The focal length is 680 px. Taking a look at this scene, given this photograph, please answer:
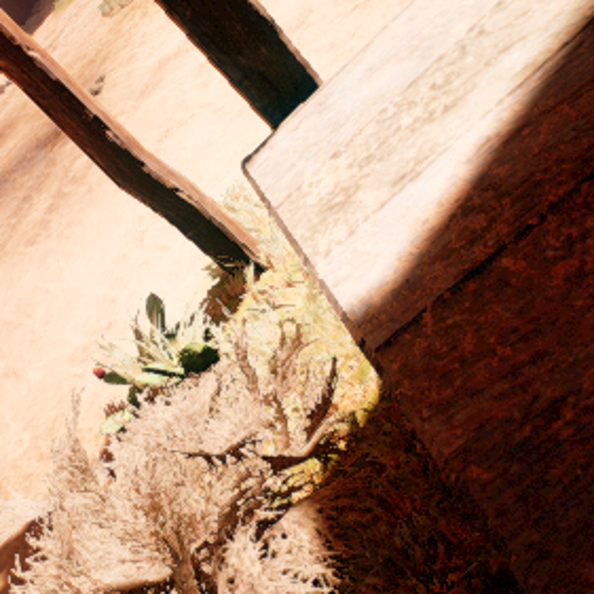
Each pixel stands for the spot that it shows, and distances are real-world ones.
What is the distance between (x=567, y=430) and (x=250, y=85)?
3.65ft

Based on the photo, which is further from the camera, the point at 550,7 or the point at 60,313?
the point at 60,313

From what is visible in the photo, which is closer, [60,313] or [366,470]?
[366,470]

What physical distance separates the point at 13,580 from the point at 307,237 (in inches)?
101

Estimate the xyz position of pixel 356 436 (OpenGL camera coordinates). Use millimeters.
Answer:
(172, -448, -2218)

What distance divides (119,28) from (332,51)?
503cm

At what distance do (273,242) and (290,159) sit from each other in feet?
4.91

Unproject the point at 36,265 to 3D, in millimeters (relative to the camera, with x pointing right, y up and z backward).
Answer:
(-2095, 250, -5153)

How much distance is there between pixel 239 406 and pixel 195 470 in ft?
1.35

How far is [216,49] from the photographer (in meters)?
1.51

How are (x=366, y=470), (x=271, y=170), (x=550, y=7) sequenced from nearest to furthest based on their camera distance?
(x=550, y=7)
(x=271, y=170)
(x=366, y=470)

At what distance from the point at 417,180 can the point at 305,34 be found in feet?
11.6

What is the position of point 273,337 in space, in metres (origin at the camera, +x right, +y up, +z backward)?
(-0.11, -0.17, -2.78)

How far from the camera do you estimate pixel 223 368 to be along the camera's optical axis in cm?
230

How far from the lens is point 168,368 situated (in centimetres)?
235

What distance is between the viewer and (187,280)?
353 cm

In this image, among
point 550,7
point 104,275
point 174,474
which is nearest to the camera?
point 550,7

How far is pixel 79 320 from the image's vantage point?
408 centimetres

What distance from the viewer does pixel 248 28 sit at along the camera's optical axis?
1.51 m

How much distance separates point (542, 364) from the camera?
82cm

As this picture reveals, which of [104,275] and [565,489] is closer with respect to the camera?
[565,489]

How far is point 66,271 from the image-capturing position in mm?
4674

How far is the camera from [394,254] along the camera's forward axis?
42.4 inches
